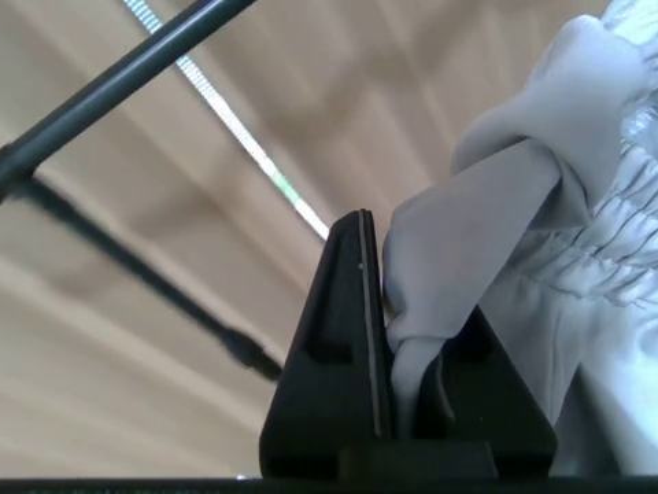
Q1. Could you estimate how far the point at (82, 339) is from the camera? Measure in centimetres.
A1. approximately 69.1 centimetres

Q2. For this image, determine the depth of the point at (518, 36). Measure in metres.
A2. approximately 0.589 metres

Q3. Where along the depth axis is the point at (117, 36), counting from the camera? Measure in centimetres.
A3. approximately 45.9 centimetres

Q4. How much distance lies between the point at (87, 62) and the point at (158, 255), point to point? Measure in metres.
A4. approximately 0.266 metres

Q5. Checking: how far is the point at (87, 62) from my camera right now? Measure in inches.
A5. approximately 18.4 inches

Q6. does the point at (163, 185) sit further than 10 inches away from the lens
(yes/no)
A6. yes

